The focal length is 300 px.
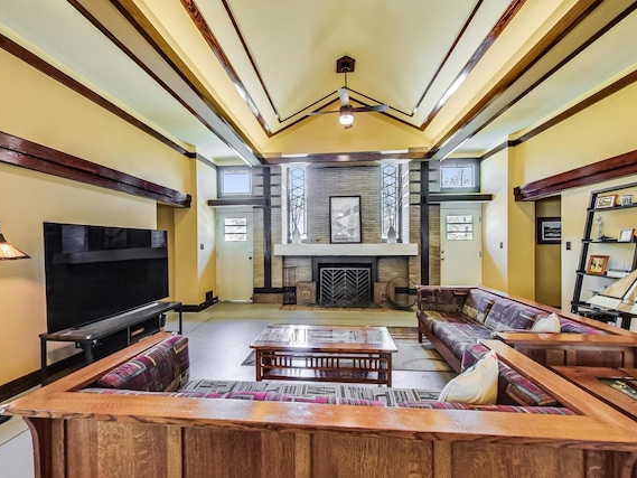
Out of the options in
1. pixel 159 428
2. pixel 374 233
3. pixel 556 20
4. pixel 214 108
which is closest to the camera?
pixel 159 428

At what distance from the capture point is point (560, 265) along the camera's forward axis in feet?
16.9

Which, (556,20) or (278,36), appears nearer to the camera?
(556,20)

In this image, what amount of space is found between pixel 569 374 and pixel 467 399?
770 mm

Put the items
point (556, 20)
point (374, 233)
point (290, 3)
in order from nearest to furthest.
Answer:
point (556, 20), point (290, 3), point (374, 233)

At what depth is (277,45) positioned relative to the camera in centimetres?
358

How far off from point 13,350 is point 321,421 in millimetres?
3012

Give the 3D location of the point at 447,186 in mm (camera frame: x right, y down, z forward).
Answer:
(2588, -1062, 6091)

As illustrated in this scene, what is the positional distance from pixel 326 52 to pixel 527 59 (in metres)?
2.34

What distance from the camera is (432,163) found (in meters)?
6.00

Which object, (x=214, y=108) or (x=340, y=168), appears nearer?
(x=214, y=108)

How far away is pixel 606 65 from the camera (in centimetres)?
309

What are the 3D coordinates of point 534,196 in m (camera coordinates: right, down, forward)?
(3.33, -0.66, 4.68)

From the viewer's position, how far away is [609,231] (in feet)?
11.4

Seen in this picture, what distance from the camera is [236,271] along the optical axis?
6367mm

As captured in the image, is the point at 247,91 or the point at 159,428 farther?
the point at 247,91

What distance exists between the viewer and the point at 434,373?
116 inches

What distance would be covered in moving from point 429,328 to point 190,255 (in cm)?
418

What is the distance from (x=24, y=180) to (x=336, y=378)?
3.19 metres

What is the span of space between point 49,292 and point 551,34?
4.70m

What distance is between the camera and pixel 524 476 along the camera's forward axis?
0.95 metres

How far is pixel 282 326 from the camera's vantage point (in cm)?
333

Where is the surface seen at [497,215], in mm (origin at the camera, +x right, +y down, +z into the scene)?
(3214, -424, 5448)
